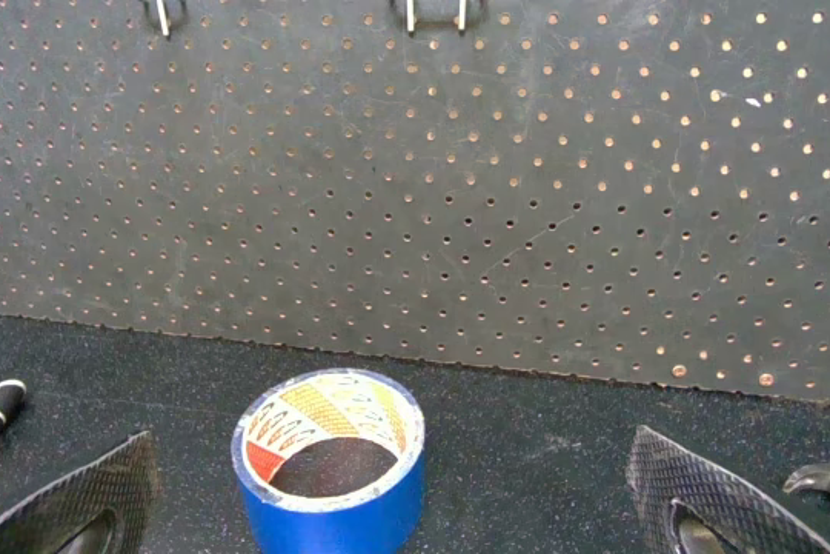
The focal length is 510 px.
Please provide the x, y, z coordinates, in cm, of the tape roll in a frame centered at the closed fingertips of the gripper and aligned with the camera (x right, y up, z backward).
(-3.8, -5.7, -19.6)
